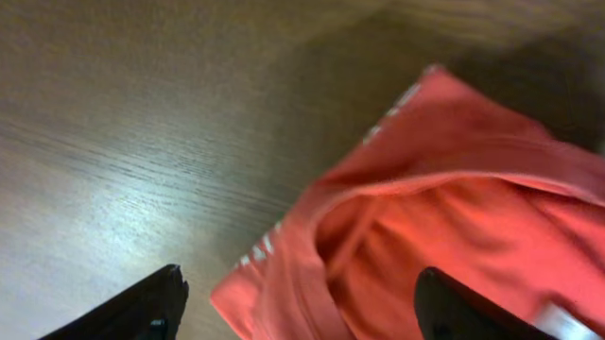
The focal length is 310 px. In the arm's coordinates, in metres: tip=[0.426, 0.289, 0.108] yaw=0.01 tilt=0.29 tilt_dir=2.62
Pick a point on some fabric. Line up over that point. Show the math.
Fabric: pixel (460, 195)
Going straight down, the gripper lands at: (328, 212)
Offset right in the image ≈ 0.057 m
Offset up in the image ≈ 0.011 m
Image right, in the arm's axes = (cos(yaw), sin(yaw)) = (cos(0.01), sin(0.01)) = (1.000, 0.010)
Image up, in the arm's axes = (-sin(yaw), cos(yaw)) = (-0.010, 1.000)
Move = offset right × image right + offset up × image up = 0.057 × (1.000, 0.010) + 0.011 × (-0.010, 1.000) = (0.057, 0.012) m
New position = tip + move = (0.426, 0.289) + (0.057, 0.012) = (0.483, 0.301) m
Length of the move = √(0.057² + 0.012²) = 0.058 m
Lined up before moving (within 0.02 m)? 0.058 ≥ 0.02, so no
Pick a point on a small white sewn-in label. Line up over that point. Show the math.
Small white sewn-in label: pixel (555, 322)
Going straight down, the gripper lands at: (328, 212)
Offset right in the image ≈ 0.104 m
Offset up in the image ≈ -0.044 m
Image right, in the arm's axes = (cos(yaw), sin(yaw)) = (cos(0.01), sin(0.01)) = (1.000, 0.010)
Image up, in the arm's axes = (-sin(yaw), cos(yaw)) = (-0.010, 1.000)
Move = offset right × image right + offset up × image up = 0.104 × (1.000, 0.010) + (-0.044) × (-0.010, 1.000) = (0.104, -0.043) m
New position = tip + move = (0.426, 0.289) + (0.104, -0.043) = (0.530, 0.246) m
Length of the move = √(0.104² + (-0.043)²) = 0.113 m
Lined up before moving (within 0.02 m)? 0.113 ≥ 0.02, so no
